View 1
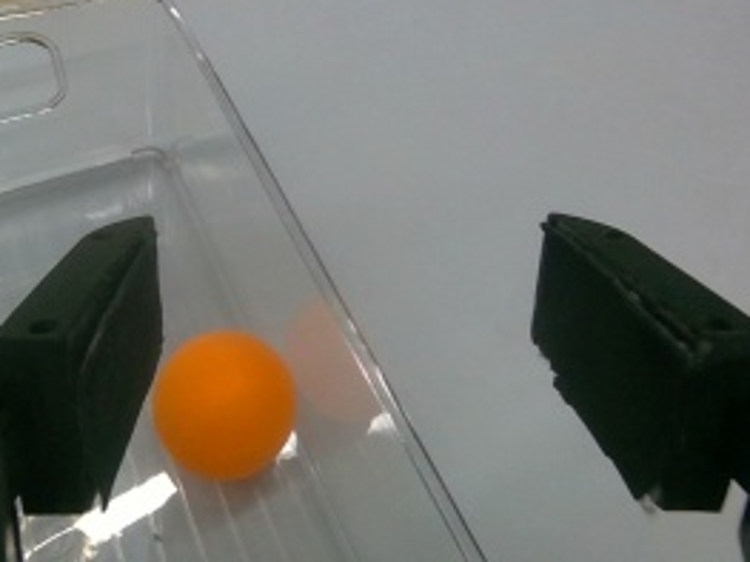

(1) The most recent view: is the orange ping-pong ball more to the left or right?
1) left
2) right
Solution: 1) left
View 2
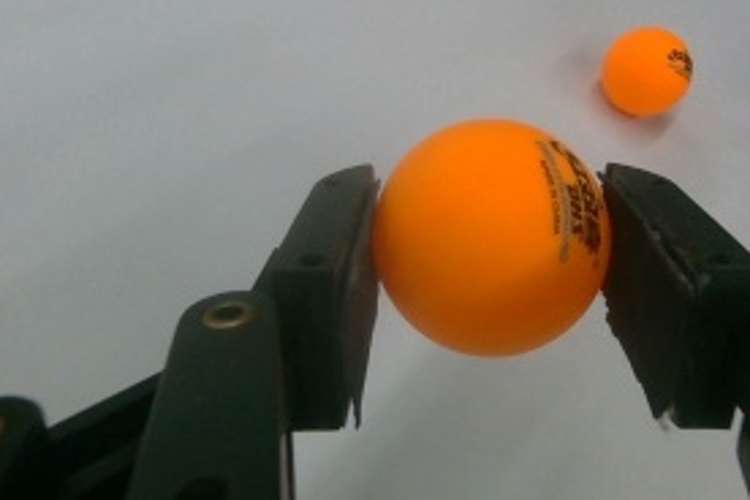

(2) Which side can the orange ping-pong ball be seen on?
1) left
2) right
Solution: 2) right
